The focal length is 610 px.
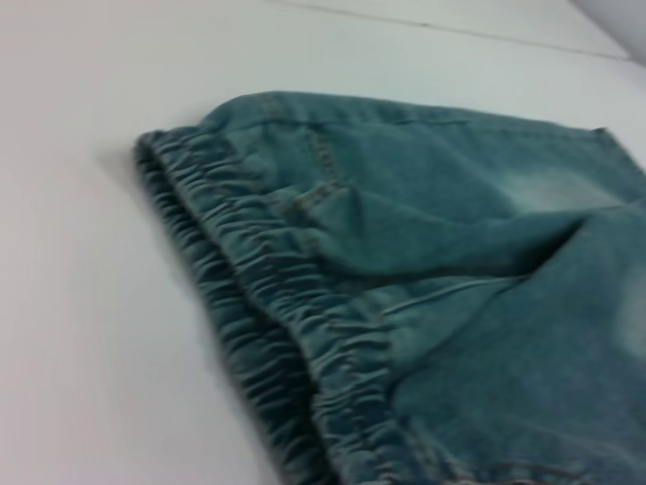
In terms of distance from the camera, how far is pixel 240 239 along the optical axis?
0.264 m

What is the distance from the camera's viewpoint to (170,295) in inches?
10.02

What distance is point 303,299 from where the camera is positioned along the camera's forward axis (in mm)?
255

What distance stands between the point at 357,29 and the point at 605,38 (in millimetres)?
539

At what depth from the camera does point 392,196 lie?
0.335 metres

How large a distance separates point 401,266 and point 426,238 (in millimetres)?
25

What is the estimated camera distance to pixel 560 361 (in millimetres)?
295

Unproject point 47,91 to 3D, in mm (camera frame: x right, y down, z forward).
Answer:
(-132, -76, 307)

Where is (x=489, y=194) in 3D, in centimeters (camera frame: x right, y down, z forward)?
(10.9, -3.2, 38.8)

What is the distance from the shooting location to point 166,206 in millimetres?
282

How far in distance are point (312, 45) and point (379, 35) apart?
3.87 inches

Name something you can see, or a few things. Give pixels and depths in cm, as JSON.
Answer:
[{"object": "waist", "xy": [274, 304], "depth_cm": 25.0}]

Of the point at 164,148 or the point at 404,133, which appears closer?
the point at 164,148

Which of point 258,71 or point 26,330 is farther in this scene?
point 258,71

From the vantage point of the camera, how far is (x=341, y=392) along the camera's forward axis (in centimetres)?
23.2

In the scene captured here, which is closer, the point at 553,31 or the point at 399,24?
the point at 399,24

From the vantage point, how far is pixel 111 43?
1.169 feet

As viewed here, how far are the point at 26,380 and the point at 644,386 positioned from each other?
0.283 metres
